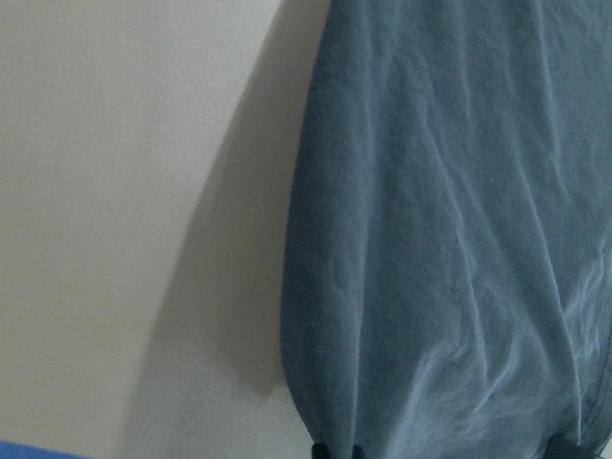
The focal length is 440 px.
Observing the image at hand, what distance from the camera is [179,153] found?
163mm

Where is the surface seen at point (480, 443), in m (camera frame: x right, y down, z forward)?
(0.106, 0.129, 0.271)

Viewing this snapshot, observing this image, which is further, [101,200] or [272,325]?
[272,325]

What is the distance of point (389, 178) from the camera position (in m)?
0.206

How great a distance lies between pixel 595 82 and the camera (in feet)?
0.947

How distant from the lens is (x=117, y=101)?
0.151 m

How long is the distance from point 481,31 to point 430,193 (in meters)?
0.092

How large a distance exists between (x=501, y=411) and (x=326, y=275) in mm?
175

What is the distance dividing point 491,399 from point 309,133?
0.616 ft

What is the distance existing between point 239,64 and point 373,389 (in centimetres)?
14.8

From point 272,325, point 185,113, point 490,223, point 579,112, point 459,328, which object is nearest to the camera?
point 185,113

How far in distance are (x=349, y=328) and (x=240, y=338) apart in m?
0.047

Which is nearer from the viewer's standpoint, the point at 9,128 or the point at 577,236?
the point at 9,128

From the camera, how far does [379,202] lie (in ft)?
0.670

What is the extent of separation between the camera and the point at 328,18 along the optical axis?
0.609 feet

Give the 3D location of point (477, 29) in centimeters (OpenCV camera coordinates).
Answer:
(8.8, -10.5, 22.9)

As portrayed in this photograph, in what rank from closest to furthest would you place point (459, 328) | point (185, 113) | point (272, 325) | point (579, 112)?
point (185, 113) < point (272, 325) < point (459, 328) < point (579, 112)

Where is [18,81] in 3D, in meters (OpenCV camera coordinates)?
(-0.089, -0.047, 0.137)

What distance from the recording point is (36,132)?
0.141 m

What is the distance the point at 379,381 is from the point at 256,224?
90 millimetres

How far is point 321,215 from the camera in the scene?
17.4cm

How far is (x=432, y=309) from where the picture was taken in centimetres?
21.3

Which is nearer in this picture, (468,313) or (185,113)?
(185,113)
